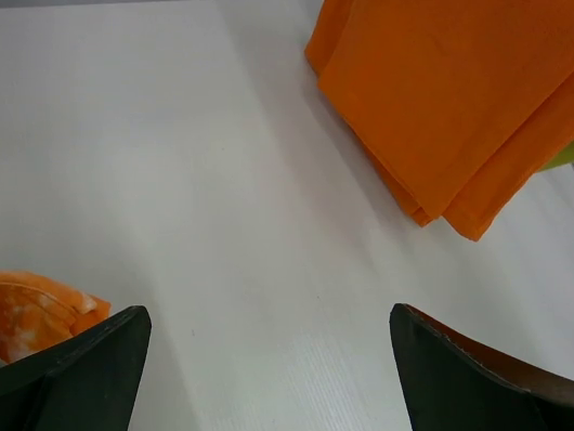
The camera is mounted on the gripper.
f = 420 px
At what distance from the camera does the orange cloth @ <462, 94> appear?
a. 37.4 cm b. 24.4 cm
a

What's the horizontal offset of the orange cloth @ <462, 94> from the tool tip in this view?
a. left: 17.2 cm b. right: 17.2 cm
b

